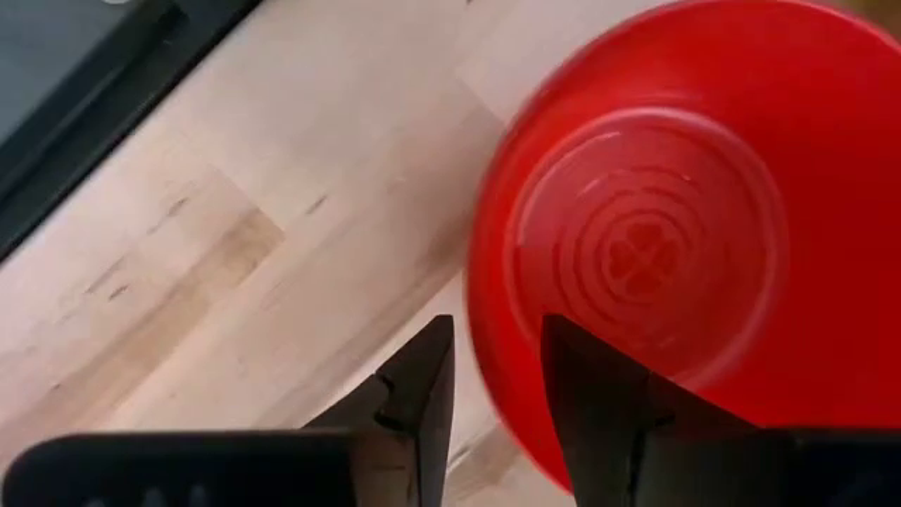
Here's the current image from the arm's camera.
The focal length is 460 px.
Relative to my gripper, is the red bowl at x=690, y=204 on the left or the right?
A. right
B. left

A

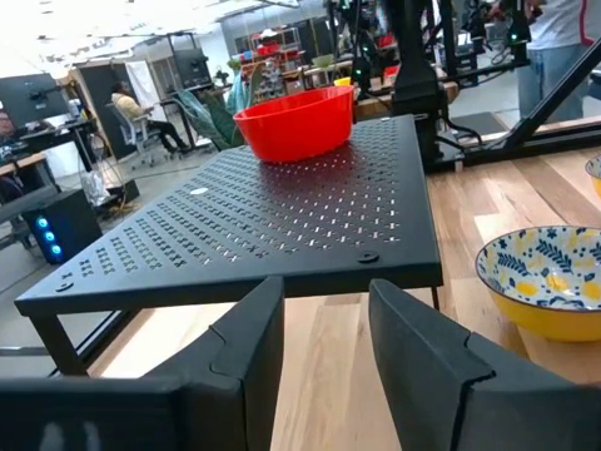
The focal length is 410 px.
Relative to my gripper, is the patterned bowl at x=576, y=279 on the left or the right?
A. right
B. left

A

